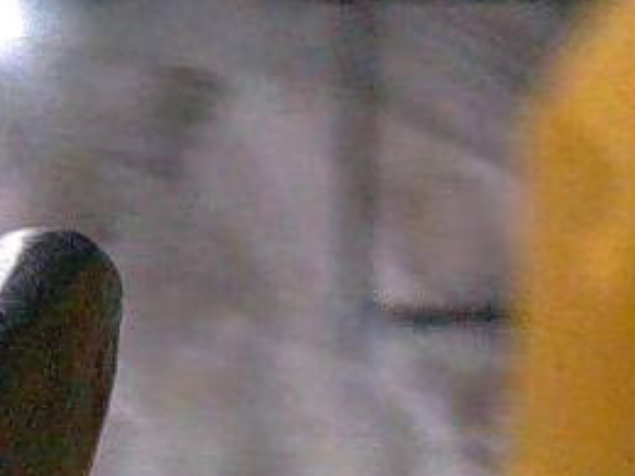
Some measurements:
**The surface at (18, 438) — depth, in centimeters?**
Approx. 7.7 cm

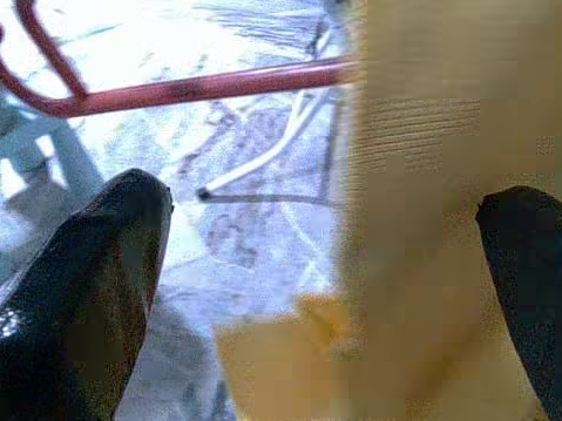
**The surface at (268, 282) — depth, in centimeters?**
Approx. 92.7 cm

